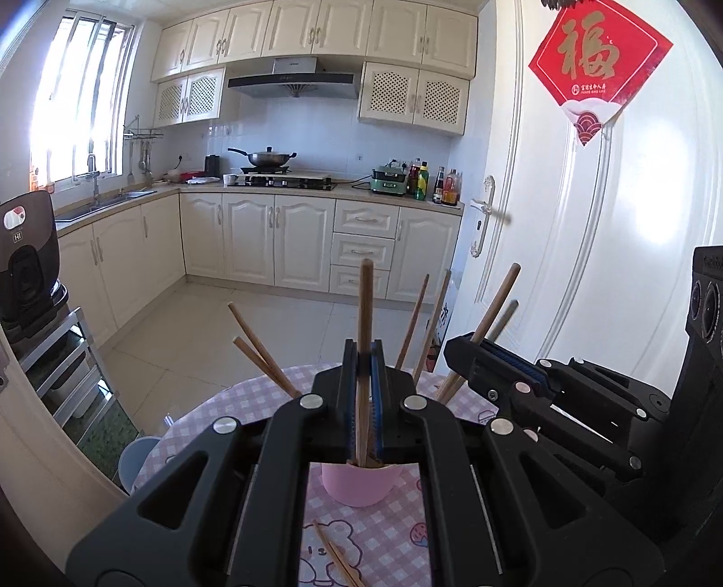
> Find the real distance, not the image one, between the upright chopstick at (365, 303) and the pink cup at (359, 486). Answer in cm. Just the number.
17.9
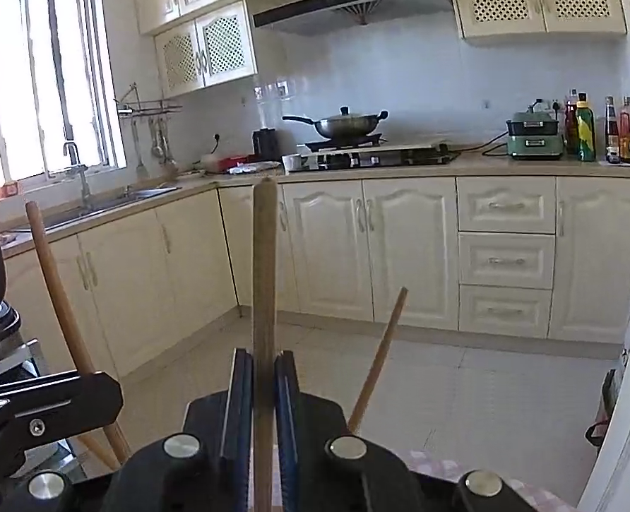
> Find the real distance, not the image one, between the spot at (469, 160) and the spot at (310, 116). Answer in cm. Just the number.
101.4
